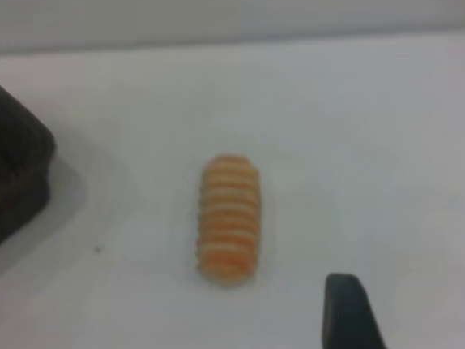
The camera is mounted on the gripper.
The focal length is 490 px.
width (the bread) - 6.2 centimeters.
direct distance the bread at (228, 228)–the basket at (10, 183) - 21.4 centimeters.
